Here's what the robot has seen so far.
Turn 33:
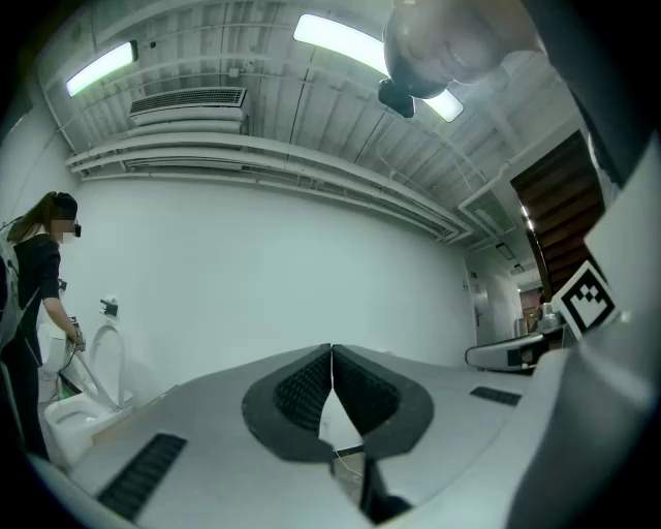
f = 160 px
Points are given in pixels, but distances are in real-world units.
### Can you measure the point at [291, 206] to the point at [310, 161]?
The distance is about 1.7 feet.

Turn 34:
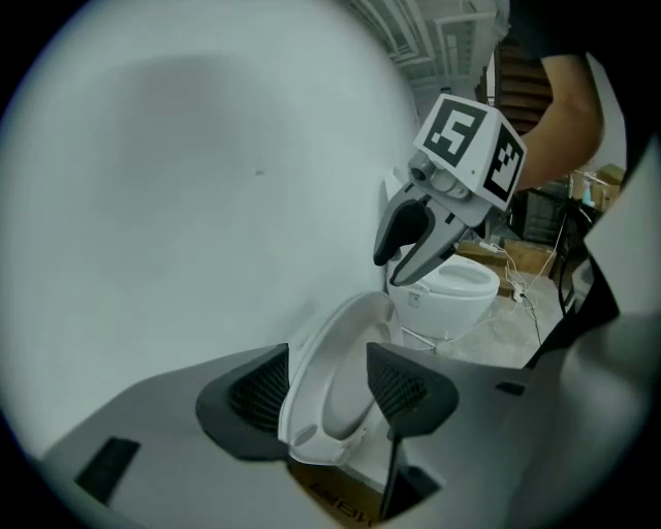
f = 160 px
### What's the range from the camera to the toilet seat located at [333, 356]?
Close to 0.6 feet.

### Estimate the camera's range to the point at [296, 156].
I'd say 1.2 feet.

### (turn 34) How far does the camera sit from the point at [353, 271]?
That's 2.1 feet.

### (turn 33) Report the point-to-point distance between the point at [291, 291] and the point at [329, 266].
1.4 feet or so.

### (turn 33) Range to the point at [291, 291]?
Somewhere near 4.1 feet.

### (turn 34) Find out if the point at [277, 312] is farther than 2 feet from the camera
no

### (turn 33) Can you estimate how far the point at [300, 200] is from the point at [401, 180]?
I get 4.2 feet.

